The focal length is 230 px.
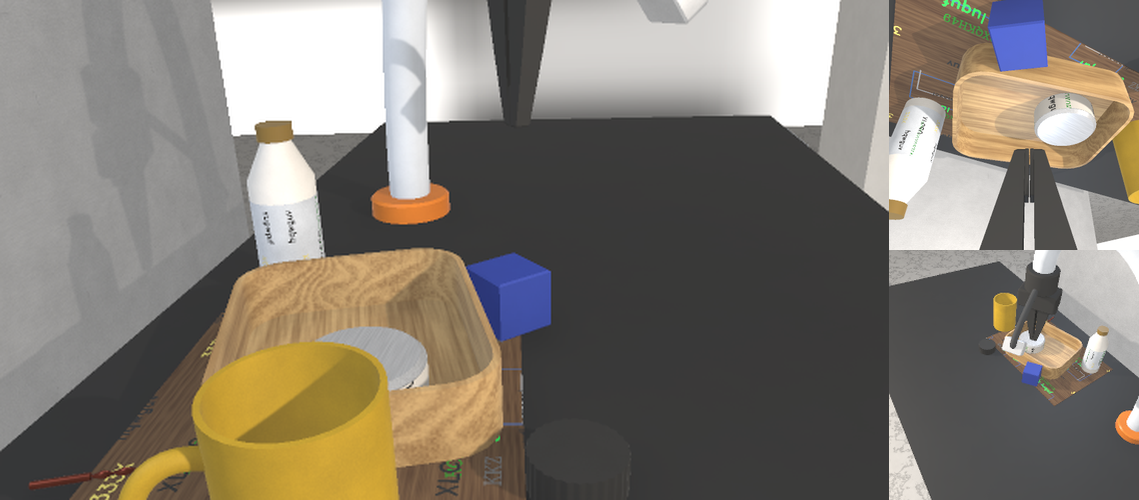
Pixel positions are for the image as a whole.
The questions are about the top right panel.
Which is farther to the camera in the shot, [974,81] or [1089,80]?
[974,81]

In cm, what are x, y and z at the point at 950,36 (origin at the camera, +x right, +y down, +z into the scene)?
(-6.8, -9.4, 24.8)

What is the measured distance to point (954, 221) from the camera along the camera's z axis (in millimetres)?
687

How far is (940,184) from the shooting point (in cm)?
72.3

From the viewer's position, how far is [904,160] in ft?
0.881

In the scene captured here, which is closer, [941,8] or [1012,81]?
[941,8]

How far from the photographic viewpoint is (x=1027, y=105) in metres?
0.325

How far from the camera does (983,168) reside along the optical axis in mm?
825

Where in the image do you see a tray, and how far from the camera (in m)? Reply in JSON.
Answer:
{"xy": [1015, 103], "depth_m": 0.323}

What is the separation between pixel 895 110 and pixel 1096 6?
0.301 metres

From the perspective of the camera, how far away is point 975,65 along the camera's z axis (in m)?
0.230

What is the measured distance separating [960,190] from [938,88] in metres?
0.509

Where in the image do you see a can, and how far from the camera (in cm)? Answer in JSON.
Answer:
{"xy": [1064, 119], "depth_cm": 29.2}

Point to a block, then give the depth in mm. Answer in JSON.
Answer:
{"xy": [1018, 34], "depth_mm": 191}

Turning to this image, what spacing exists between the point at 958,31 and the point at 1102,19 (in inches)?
5.81

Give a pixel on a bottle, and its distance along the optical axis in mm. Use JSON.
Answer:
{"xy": [908, 156], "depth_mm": 272}

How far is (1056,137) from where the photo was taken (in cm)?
32.5

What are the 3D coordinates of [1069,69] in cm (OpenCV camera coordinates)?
(6.3, -6.2, 25.4)

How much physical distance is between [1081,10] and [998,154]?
23.4cm

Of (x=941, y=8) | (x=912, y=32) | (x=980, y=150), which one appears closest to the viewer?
(x=941, y=8)

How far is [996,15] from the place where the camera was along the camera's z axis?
198 millimetres
